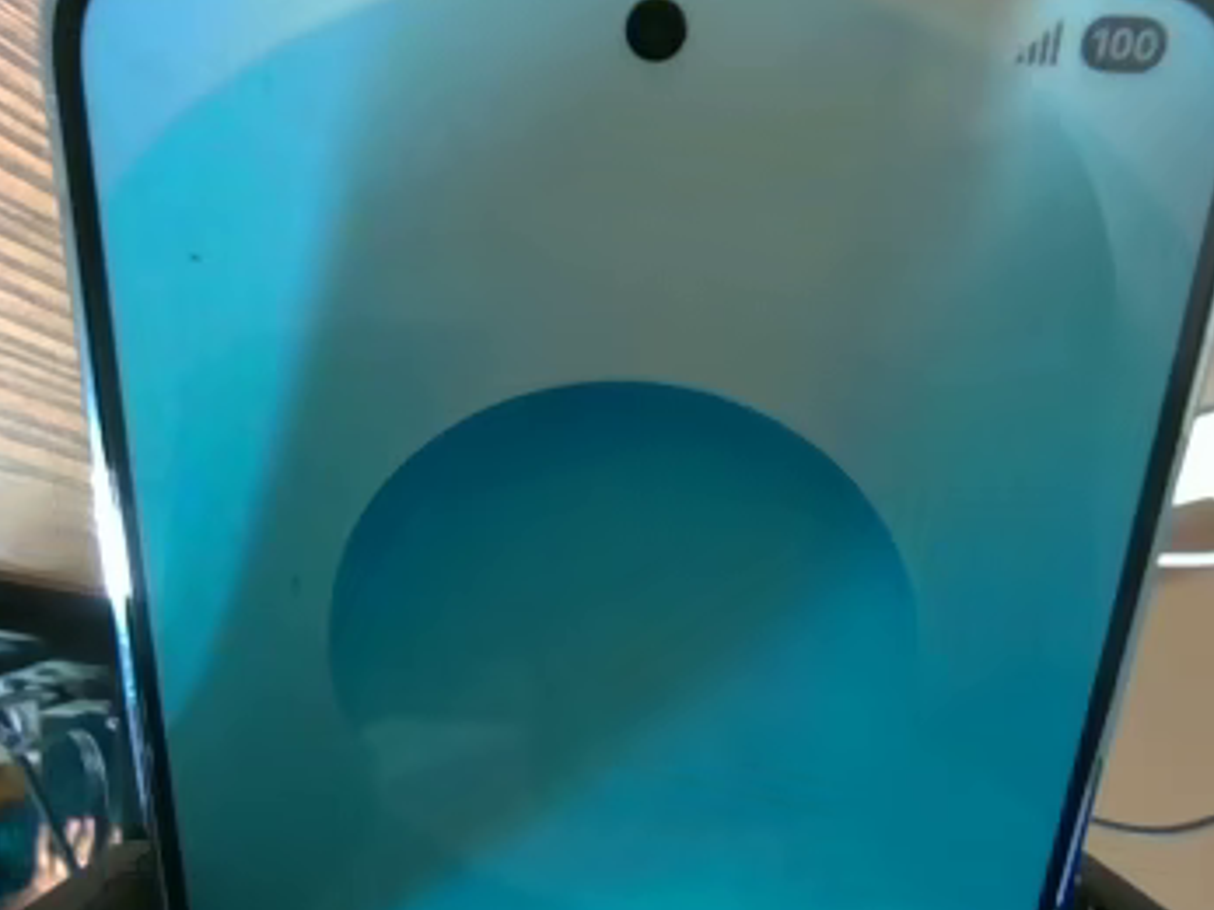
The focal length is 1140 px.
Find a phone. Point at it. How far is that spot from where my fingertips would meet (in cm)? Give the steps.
Where the fingertips would meet: pixel (603, 904), depth ~ 9.5 cm
Phone: pixel (655, 243), depth ~ 6.9 cm
Forward = object depth - fingertip depth = 6.9 - 9.5 = -2.6 cm
Right of the fingertips ~ 0.3 cm
Down from the fingertips ~ -4.9 cm
Straight-line distance = sqrt(forward**2 + right**2 + down**2) = sqrt((-2.6)**2 + 0.3**2 + (-4.9)**2) = 5.6 cm
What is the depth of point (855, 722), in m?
0.081
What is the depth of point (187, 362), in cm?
7.1
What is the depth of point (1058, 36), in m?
0.064
